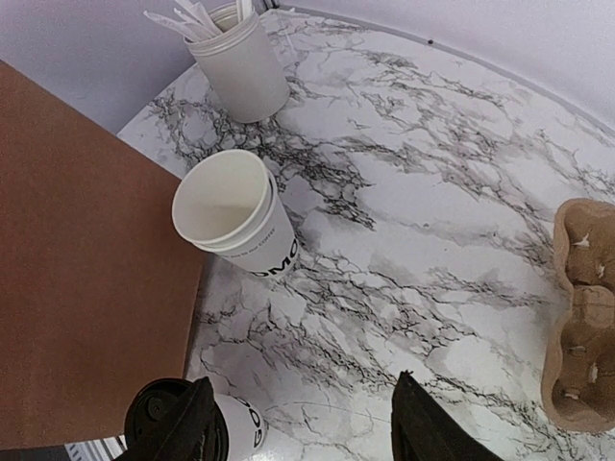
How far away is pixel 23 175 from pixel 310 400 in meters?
0.30

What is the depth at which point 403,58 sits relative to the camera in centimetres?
45.9

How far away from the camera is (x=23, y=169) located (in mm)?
168

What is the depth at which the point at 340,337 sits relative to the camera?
304 millimetres

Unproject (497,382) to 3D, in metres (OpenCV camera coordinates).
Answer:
(0.177, 0.139, 0.239)

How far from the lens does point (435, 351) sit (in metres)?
0.27

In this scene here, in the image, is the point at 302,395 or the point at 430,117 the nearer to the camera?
the point at 302,395

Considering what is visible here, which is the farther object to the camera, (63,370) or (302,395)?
(302,395)

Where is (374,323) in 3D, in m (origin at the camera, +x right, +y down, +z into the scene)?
(0.071, 0.090, 0.300)

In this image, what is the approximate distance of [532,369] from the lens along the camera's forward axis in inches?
9.15

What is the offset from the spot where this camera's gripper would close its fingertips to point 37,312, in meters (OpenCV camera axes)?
(-0.180, 0.006, 0.079)

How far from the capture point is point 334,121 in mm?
433

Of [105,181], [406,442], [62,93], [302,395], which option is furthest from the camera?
[62,93]

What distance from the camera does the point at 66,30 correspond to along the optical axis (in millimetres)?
445

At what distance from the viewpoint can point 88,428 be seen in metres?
0.19

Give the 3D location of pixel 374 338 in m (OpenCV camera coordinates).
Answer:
(0.070, 0.104, 0.294)

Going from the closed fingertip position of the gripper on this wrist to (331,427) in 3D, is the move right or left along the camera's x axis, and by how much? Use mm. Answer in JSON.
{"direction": "right", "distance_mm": 28}

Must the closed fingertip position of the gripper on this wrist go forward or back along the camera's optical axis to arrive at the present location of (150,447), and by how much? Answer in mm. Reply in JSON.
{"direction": "back", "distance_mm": 37}

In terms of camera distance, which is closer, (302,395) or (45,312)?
(45,312)

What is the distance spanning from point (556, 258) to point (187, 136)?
53.0 cm

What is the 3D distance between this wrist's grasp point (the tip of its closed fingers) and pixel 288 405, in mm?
225

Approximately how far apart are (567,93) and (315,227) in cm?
41.6

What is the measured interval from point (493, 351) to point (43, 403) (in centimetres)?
36.8

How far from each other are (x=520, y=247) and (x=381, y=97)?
27.1 cm

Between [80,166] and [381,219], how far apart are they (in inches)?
11.48

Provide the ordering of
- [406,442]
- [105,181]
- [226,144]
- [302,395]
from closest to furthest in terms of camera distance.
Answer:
[406,442] < [105,181] < [302,395] < [226,144]

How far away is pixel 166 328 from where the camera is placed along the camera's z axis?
0.30m
